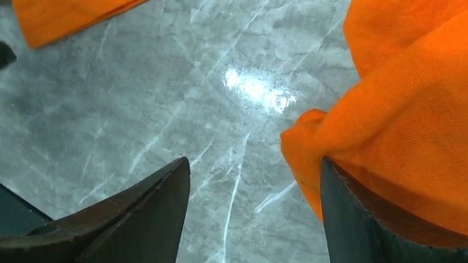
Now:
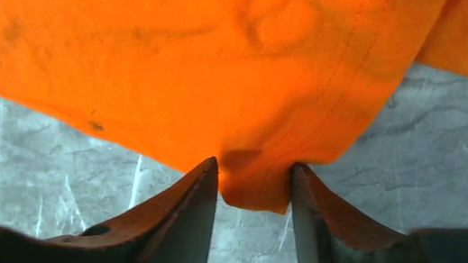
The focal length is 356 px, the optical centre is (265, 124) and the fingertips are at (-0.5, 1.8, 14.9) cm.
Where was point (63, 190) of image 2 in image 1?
[238, 143]
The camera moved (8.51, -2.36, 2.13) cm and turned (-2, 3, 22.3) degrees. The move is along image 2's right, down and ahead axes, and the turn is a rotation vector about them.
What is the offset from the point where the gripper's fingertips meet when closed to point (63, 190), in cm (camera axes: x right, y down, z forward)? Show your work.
In image 1: (238, 143)
Lens distortion: small
With the camera's turn undone = (238, 143) rotated by (2, -3, -22.3) degrees = (227, 143)
Shift in x = 227 - 63 = 164 px
Pixels from centre = 227 - 265 = -38 px
Depth = (focal length * move right - pixels from centre * move ahead) / shift = (356 * 8.51 - (-38) * 2.13) / 164 = (3029.56 - (-80.94)) / 164 = 3110.5 / 164 = 19.0 cm
Right of the camera = (x - centre x) * depth / focal length = (63 - 265) * 19.0 / 356 = -10.8 cm
Down from the camera = (y - centre y) * depth / focal length = (190 - 124) * 19.0 / 356 = 3.5 cm
From the fingertips = (right, down, depth) - fingertips = (-10.8, 3.5, 19.0) - (-0.5, 1.8, 14.9) = (-10.3, 1.7, 4.1) cm
Would closing now pinch that exact spot? no
